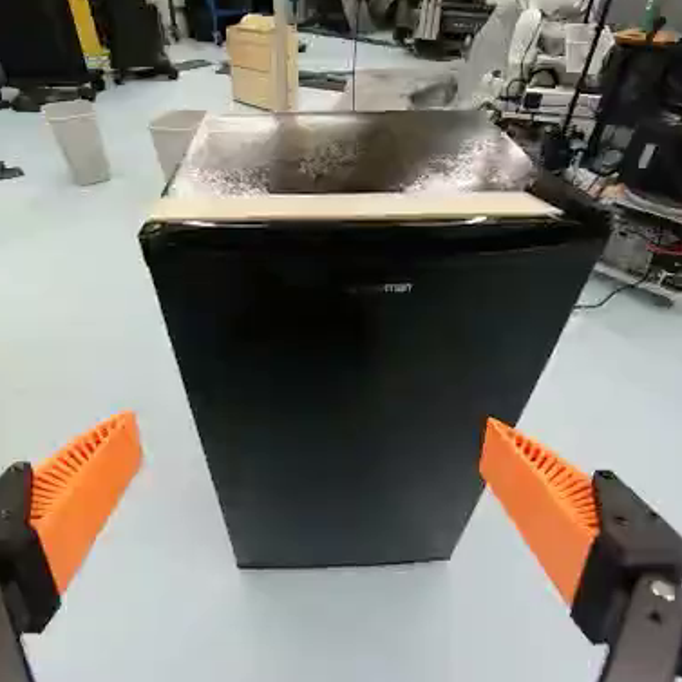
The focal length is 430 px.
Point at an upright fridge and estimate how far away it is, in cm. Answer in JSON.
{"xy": [353, 395], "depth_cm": 57.0}
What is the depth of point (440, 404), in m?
0.590
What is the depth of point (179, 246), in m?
0.427
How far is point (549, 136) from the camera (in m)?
2.063
